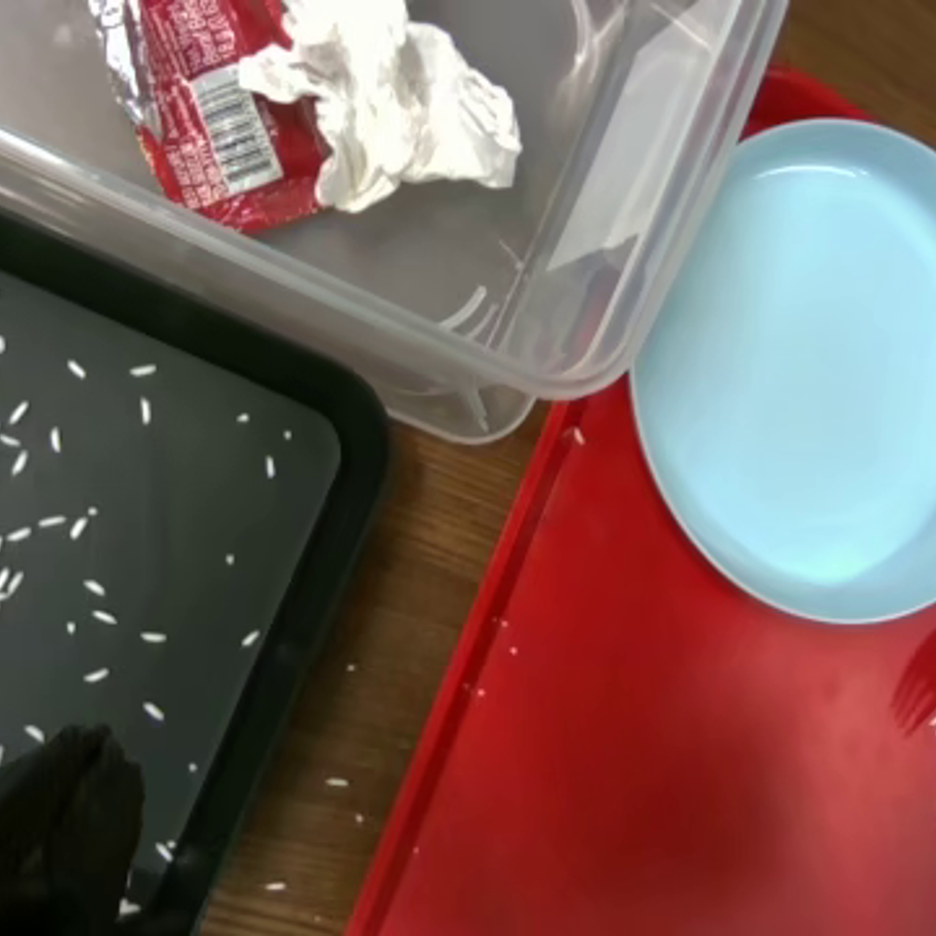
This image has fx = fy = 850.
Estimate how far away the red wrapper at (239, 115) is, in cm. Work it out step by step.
Actual size: about 4.2 cm
Endpoints: (159, 115), (310, 115)
Apparent size = 310 - 159 = 151 px
Depth = focal length * actual size / apparent size = 850 * 4.2 / 151 = 23.6 cm
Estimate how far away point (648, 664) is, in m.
0.302
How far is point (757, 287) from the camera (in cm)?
31.4
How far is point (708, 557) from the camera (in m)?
0.292
